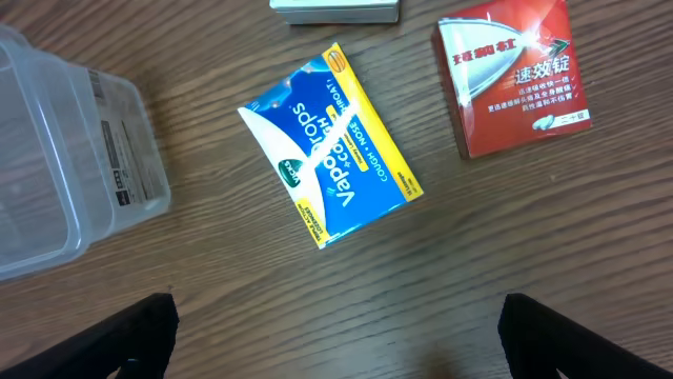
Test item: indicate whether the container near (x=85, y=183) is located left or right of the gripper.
I'm going with left.

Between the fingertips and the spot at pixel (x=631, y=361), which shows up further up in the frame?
The fingertips are further up in the frame.

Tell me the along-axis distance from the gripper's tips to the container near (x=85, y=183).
About 10.3 cm.

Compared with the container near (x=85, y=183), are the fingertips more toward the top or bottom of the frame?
The fingertips are nearer the bottom of the frame than the container near (x=85, y=183).

